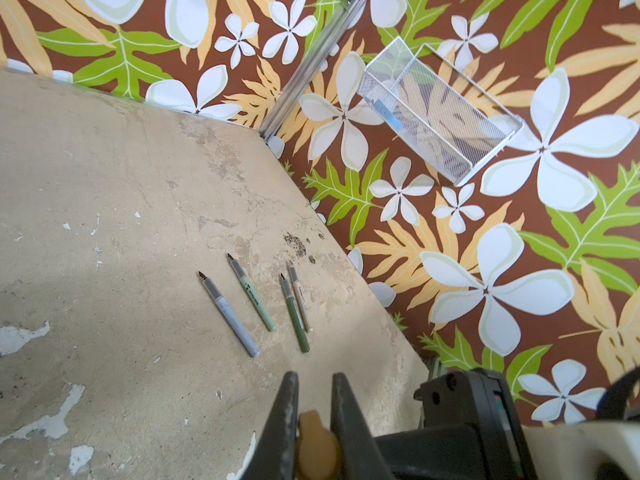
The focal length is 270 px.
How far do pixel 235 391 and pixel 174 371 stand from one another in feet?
0.221

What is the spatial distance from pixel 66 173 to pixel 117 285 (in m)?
0.145

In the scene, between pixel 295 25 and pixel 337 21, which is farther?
pixel 337 21

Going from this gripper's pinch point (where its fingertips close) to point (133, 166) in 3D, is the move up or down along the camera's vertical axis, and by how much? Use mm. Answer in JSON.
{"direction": "up", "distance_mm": 146}

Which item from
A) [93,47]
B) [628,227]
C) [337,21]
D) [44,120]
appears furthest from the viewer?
[337,21]

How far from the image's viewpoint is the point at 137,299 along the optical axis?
0.905 feet

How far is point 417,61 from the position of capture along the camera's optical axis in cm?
57.8

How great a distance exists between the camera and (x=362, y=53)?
25.22 inches

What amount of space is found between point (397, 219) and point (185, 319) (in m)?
0.510

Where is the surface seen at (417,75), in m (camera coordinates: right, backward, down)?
(0.212, -0.584, -0.333)

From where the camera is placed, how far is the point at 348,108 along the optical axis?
678mm

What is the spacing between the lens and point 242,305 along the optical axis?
0.362 meters

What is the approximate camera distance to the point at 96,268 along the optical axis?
26.6 centimetres

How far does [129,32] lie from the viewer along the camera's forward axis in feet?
1.333

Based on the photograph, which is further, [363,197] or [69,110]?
[363,197]

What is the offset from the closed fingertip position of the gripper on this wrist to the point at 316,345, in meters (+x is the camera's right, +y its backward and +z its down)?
(-0.002, -0.321, 0.101)

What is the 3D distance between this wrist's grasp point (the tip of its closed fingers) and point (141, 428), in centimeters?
21.6

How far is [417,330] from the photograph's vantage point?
67.6 centimetres

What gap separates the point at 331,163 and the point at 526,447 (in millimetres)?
665

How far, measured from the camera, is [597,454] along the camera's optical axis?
0.239ft

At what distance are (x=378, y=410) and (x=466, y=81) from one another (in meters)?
0.596

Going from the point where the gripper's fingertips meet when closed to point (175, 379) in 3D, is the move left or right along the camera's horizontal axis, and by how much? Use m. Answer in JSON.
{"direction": "left", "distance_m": 0.137}

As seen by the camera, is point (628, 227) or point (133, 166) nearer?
point (133, 166)

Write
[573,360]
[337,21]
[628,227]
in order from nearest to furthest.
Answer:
[628,227], [573,360], [337,21]

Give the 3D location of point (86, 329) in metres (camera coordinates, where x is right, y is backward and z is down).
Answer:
(-0.206, -0.233, 0.074)

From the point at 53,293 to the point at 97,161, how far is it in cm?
18.1

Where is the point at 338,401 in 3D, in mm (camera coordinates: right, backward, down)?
(5, -79, 44)
